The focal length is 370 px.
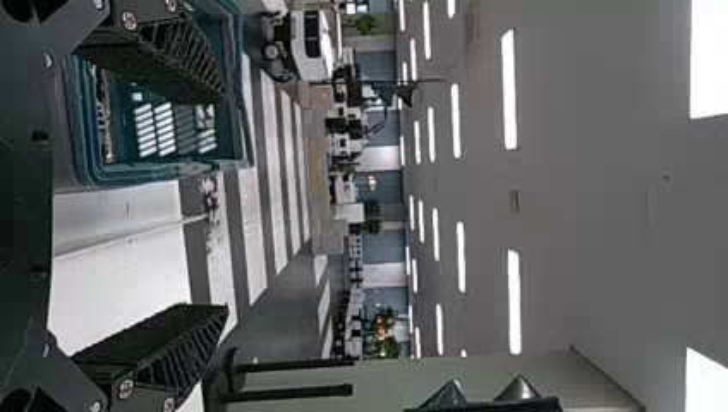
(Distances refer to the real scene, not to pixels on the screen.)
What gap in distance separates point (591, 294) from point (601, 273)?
226 mm

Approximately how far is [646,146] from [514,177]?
1981mm

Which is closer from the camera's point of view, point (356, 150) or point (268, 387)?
point (268, 387)

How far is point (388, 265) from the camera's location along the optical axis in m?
13.988

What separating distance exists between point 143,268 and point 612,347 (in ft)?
9.889

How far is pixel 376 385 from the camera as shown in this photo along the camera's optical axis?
2740 mm

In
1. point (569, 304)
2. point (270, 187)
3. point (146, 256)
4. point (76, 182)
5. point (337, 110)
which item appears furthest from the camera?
point (337, 110)

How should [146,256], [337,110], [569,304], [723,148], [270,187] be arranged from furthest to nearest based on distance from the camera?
1. [337,110]
2. [270,187]
3. [569,304]
4. [723,148]
5. [146,256]

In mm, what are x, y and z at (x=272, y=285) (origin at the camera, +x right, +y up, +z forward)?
(-962, -855, 3892)

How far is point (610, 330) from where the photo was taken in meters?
2.559

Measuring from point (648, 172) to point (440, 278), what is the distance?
6581 mm

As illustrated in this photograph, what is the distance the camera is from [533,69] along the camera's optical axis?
3535 mm

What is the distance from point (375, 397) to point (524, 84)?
10.441ft

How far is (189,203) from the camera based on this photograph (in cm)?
220.7

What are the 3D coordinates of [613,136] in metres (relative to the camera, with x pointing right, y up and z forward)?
(1.643, 0.447, 2.431)

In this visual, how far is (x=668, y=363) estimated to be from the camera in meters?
2.066

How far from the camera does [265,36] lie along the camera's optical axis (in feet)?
13.821

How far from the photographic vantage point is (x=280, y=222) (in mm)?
4430

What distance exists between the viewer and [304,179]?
6.251 m

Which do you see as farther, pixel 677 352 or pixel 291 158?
pixel 291 158

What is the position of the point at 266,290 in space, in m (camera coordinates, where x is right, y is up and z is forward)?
(-0.964, -0.863, 3.692)

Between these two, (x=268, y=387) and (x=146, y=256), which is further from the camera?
(x=268, y=387)

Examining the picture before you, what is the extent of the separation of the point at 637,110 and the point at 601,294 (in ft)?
4.212
